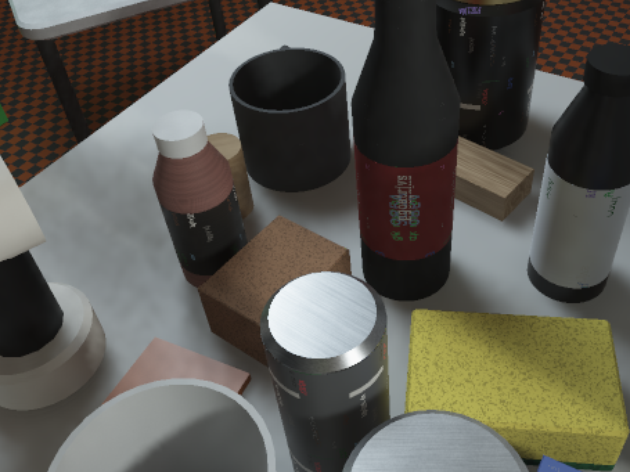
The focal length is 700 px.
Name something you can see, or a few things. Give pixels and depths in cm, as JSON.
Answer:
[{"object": "can", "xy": [327, 373], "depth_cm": 27.6}, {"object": "sponge", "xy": [524, 381], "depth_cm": 36.6}, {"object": "bottle", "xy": [406, 122], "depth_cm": 36.1}]

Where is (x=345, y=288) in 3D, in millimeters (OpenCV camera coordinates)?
(13, 22, 299)

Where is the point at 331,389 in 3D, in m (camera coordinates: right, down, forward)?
(0.007, 0.062, 0.284)

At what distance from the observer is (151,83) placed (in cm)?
182.7

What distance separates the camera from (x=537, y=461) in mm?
370

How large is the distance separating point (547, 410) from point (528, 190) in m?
0.208

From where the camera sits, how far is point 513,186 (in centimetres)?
49.5

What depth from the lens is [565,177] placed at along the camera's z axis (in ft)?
1.260

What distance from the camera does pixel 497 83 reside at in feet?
1.665

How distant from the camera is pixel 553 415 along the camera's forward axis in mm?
350

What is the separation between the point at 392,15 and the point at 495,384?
0.640 feet

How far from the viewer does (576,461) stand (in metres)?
0.364

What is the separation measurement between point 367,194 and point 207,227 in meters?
0.106

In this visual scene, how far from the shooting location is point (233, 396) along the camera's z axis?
291 mm
